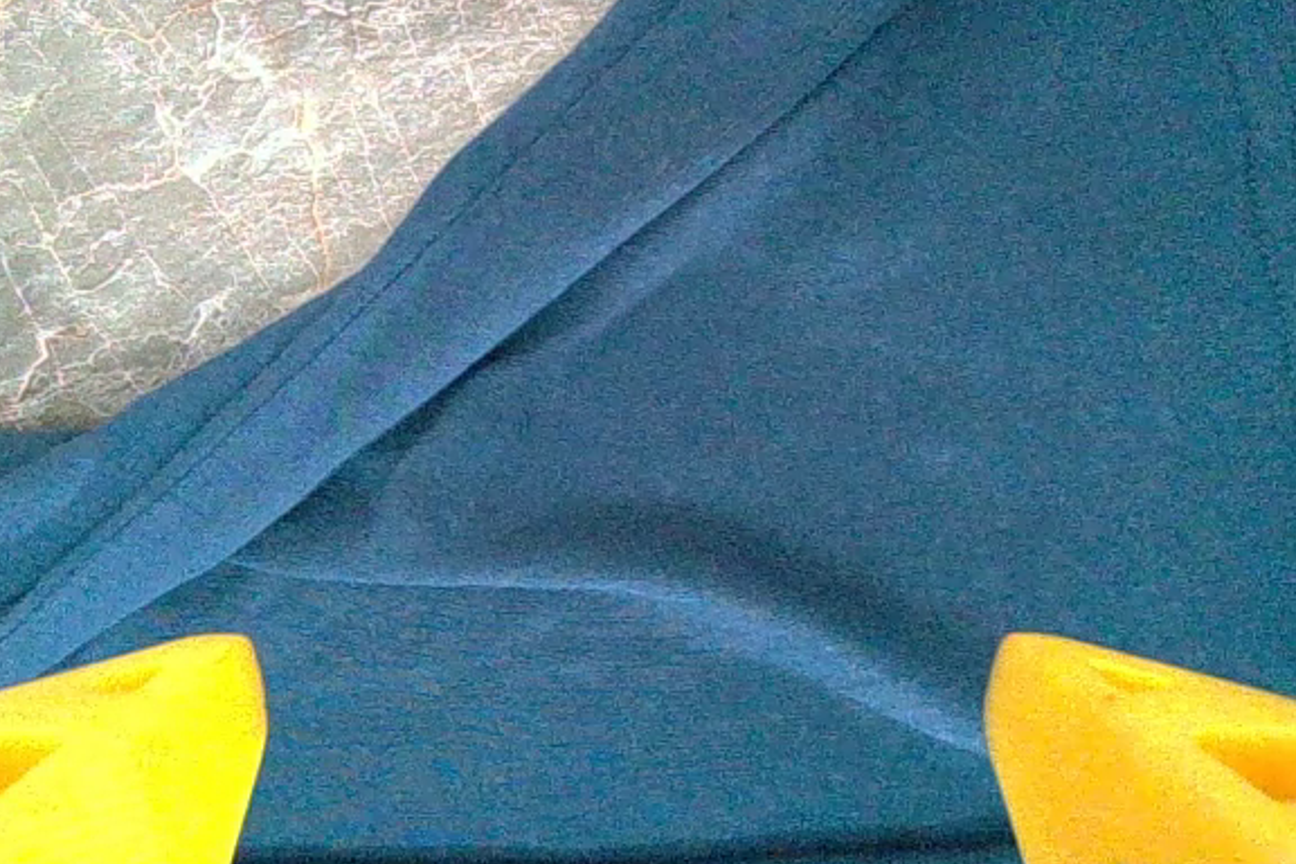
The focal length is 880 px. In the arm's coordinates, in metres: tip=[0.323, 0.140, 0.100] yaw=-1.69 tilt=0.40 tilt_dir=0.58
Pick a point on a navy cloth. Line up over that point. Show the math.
Navy cloth: pixel (860, 329)
Where the gripper would land: (734, 464)
Offset right in the picture ~ 0.023 m
Offset up in the picture ~ 0.028 m
Picture right, in the arm's axes = (cos(yaw), sin(yaw)) = (cos(-1.69), sin(-1.69)) = (-0.119, -0.993)
Picture up, in the arm's axes = (-sin(yaw), cos(yaw)) = (0.993, -0.119)
Move = offset right * picture right + offset up * picture up = 0.023 * (-0.119, -0.993) + 0.028 * (0.993, -0.119) = (0.025, -0.026) m
Target = tip + move = (0.323, 0.140) + (0.025, -0.026) = (0.348, 0.114) m
Distance to move = sqrt(0.025**2 + (-0.026)**2) = 0.036 m
Lined up to begin with (within 0.02 m)? 0.036 >= 0.02, so no
